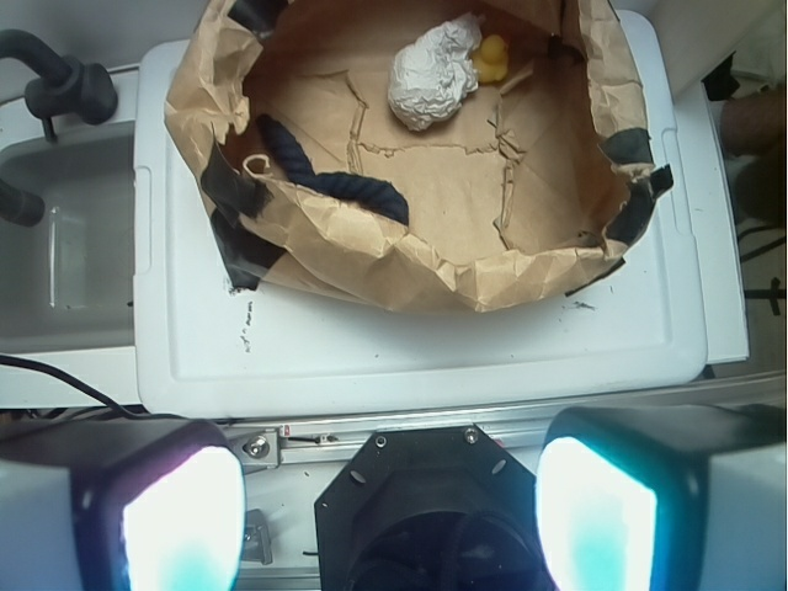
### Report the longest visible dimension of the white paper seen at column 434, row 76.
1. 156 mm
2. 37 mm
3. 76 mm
3.

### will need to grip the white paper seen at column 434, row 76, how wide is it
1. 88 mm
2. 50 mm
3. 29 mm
2.

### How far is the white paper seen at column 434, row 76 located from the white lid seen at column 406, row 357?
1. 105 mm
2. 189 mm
2.

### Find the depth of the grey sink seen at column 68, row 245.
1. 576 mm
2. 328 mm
2.

